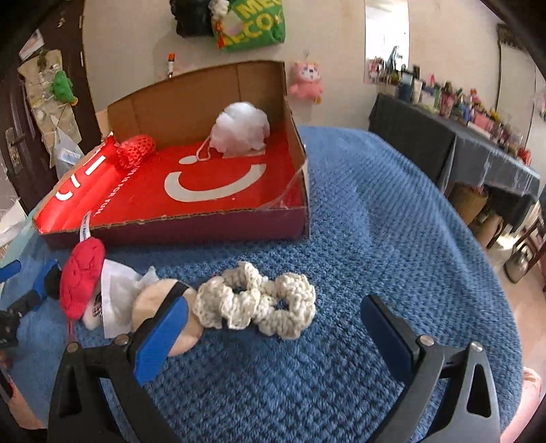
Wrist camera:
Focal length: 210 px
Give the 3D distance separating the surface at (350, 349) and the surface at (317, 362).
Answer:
2.1 centimeters
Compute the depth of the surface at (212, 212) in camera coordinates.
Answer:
13.0 centimeters
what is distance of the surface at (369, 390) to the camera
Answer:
8.4 centimeters
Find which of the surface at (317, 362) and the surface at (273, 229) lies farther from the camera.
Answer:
The surface at (273, 229)
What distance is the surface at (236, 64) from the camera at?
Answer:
24.4 centimeters
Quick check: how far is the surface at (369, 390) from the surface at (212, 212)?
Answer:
14.5 centimeters
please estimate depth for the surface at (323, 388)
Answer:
9.0 centimeters
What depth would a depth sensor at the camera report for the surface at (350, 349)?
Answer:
10.5 centimeters
